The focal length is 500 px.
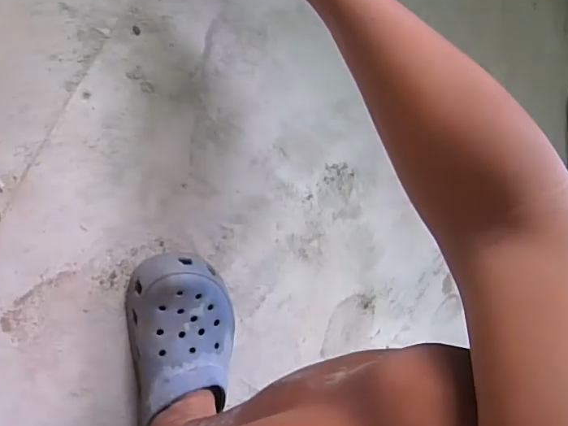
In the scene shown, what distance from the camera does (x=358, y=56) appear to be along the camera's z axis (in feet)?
1.131

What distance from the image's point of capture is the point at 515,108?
26.7 cm

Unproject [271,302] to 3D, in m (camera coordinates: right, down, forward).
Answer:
(-0.016, 0.115, 0.650)

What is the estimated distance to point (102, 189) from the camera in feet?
1.675

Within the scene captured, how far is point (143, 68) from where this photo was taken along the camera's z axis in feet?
1.690

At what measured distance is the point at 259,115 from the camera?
1.967ft

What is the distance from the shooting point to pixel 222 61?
1.854 ft

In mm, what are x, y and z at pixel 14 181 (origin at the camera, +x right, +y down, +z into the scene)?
(-269, -38, 457)

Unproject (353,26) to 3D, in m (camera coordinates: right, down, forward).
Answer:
(0.057, -0.129, 0.337)

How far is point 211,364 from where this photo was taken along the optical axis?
542 millimetres

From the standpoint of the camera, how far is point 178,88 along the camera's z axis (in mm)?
541

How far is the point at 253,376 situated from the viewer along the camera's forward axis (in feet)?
2.154
